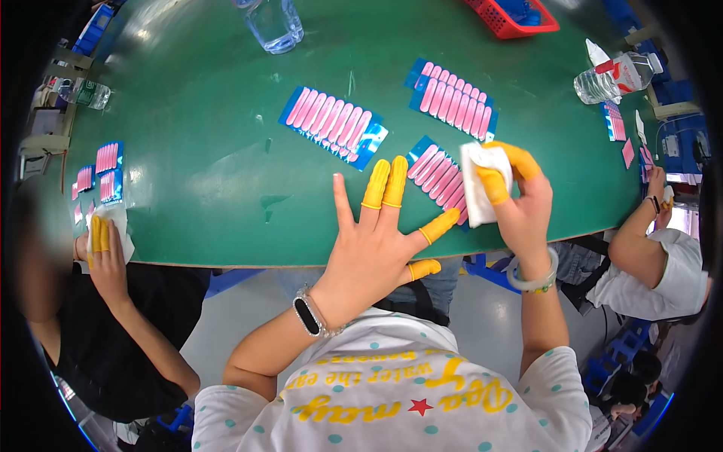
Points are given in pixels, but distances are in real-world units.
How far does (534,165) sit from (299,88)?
276 mm

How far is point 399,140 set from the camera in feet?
0.848

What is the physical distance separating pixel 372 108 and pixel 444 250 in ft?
0.629

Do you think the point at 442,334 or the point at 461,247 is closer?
the point at 461,247

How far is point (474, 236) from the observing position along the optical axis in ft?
0.884

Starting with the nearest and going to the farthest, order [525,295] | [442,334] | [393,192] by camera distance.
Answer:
[393,192], [525,295], [442,334]

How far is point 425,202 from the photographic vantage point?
26.2 cm

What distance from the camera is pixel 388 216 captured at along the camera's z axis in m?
0.232

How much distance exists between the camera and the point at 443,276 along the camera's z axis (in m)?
0.455

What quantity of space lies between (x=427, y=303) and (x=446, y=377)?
0.790ft

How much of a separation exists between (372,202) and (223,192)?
0.645 feet

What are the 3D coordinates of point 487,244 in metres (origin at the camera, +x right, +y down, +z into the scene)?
(0.158, 0.033, 0.269)

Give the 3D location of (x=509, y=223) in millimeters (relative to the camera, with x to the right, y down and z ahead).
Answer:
(136, 4, 189)

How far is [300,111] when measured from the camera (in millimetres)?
246

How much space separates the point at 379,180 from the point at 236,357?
30.8 cm

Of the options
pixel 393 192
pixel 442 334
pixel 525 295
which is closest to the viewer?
pixel 393 192

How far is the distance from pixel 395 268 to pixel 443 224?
6.8cm

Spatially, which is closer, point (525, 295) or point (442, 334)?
point (525, 295)

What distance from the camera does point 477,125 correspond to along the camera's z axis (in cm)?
25.3

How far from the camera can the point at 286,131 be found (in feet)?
0.834

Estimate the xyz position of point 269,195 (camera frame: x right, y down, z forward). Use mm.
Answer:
(-117, -29, 262)

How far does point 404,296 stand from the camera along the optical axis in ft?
1.401
